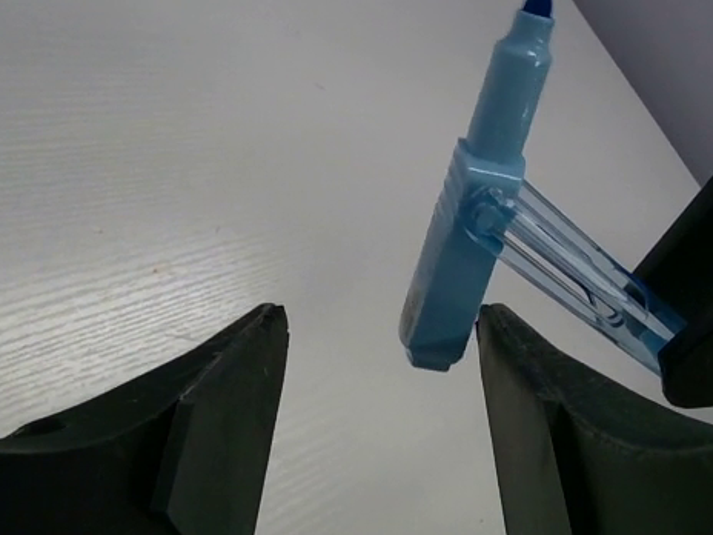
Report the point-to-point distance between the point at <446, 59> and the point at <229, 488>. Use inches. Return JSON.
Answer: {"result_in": 16.2}
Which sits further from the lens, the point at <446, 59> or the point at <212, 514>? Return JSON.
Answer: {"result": "point at <446, 59>"}
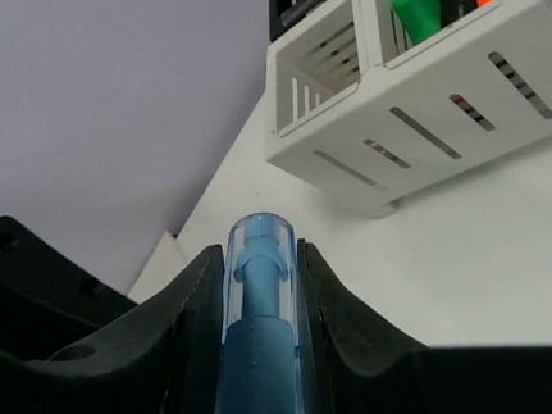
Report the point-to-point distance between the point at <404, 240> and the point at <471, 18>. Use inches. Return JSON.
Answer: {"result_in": 7.6}
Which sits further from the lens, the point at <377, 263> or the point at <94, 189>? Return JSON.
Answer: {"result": "point at <94, 189>"}
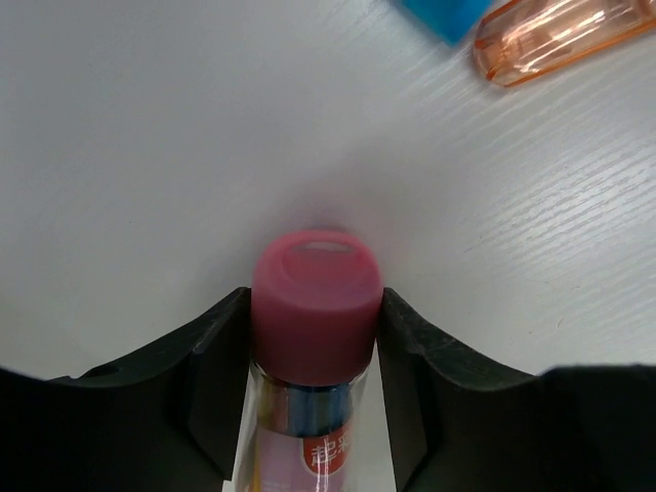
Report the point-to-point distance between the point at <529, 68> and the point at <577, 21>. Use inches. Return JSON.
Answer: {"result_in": 0.6}
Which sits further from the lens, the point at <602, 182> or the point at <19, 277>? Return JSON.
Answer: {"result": "point at <19, 277>"}
